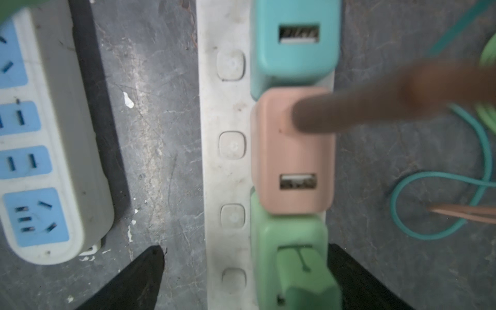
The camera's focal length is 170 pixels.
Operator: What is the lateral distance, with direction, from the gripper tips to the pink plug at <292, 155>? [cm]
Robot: right by 1.7 cm
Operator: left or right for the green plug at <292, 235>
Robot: right
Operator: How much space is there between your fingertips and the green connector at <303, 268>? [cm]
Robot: about 4.9 cm
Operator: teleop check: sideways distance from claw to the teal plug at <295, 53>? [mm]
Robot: right by 17 mm
